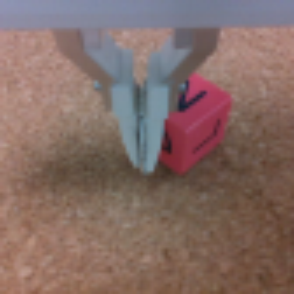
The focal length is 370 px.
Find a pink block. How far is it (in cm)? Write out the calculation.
Location: (190, 131)
Opposite edges: (172, 169), (216, 89)
Span in the image = √((216 - 172)² + (169 - 89)²) = 91 px
Real span ≈ 4.6 cm
Depth = focal length · real span / span in the image = 370 · 4.6 / 91 = 18.7 cm
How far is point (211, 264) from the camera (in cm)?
16.8
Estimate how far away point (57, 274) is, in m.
0.167
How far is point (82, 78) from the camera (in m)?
0.241
